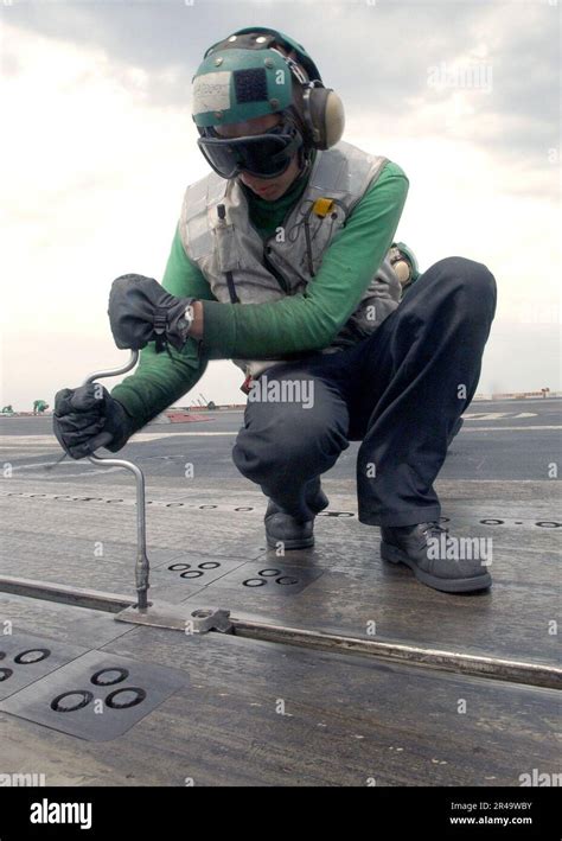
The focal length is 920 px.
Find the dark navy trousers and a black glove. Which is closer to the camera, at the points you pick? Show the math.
Dark navy trousers: at (377, 402), depth ≈ 207.7 cm
Black glove: at (146, 313), depth ≈ 167.6 cm
Compare the depths: 167.6 < 207.7
Closer: black glove
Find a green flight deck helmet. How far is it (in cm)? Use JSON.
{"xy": [259, 94], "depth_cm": 174.0}
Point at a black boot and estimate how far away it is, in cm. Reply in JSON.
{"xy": [433, 558], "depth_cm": 186.7}
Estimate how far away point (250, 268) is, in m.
2.01
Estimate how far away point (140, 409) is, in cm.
197.2
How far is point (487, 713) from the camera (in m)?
1.36
